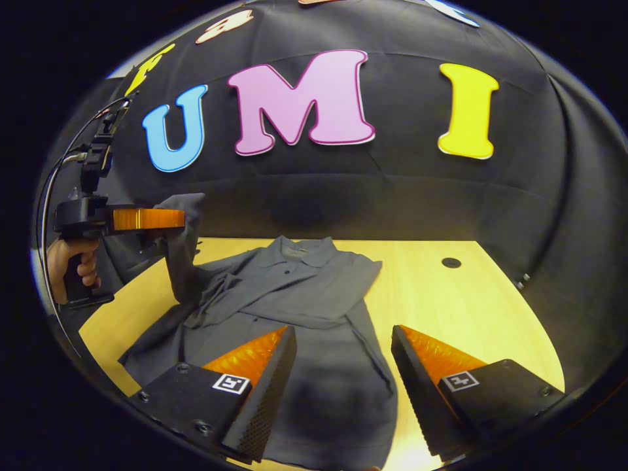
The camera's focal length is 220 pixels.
Operator: Next, the distance between the grey collared shirt near (307, 288) and the surface at (251, 153).
Robot: approx. 418 millimetres
Operator: Next, the distance between the surface at (399, 180) and the surface at (371, 217).
Robot: approx. 144 millimetres
Operator: Next, the distance between the surface at (465, 116) and the surface at (306, 307).
Robot: approx. 614 millimetres
